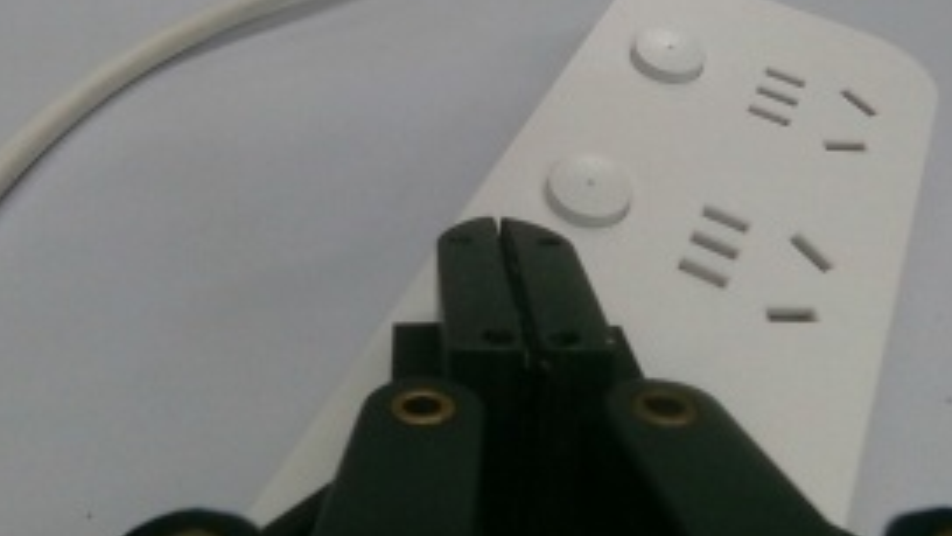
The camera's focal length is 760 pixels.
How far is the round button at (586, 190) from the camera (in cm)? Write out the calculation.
True size ~ 1.4 cm
Edges: (547, 190), (631, 190)
Size in the image = 631 - 547 = 84 px
Distance = focal length * true size / size in the image = 760 * 1.4 / 84 = 12.7 cm
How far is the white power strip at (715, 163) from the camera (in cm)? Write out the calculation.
True size ~ 7.2 cm
Edges: (578, 52), (891, 306)
Size in the image = sqrt((891 - 578)**2 + (306 - 52)**2) = 403 px
Distance = focal length * true size / size in the image = 760 * 7.2 / 403 = 13.6 cm
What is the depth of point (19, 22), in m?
0.200
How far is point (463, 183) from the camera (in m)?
0.171
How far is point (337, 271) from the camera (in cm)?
15.5
